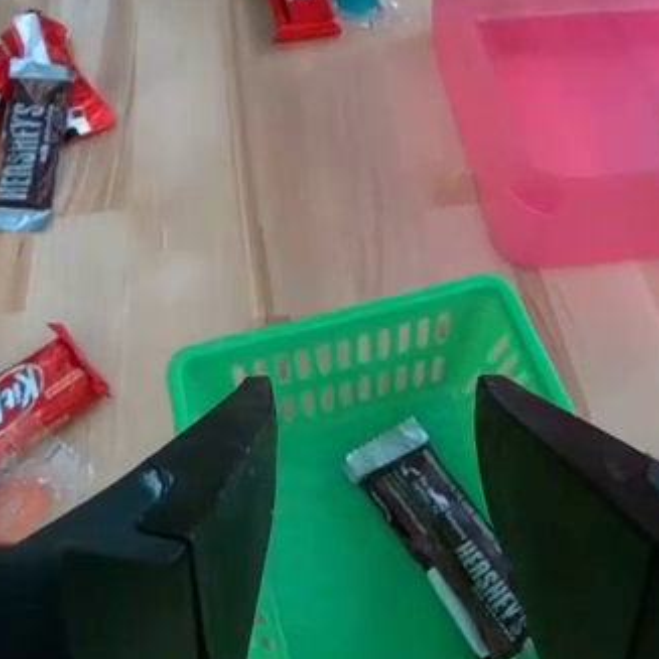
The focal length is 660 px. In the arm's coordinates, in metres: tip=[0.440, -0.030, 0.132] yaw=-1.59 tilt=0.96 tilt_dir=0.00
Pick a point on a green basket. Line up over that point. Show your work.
Green basket: pixel (353, 373)
Where the gripper would land: (371, 580)
Gap right in the image ≈ -0.005 m
Gap up in the image ≈ 0.062 m
Image right, in the arm's axes = (cos(yaw), sin(yaw)) = (cos(-1.59), sin(-1.59)) = (-0.019, -1.000)
Image up, in the arm's axes = (-sin(yaw), cos(yaw)) = (1.000, -0.019)
Move = gap right × image right + gap up × image up = -0.005 × (-0.019, -1.000) + 0.062 × (1.000, -0.019) = (0.062, 0.004) m
Target = tip + move = (0.440, -0.030) + (0.062, 0.004) = (0.502, -0.026) m
Length of the move = √(0.062² + 0.004²) = 0.062 m
Already lined up (within 0.02 m)? 0.062 ≥ 0.02, so no
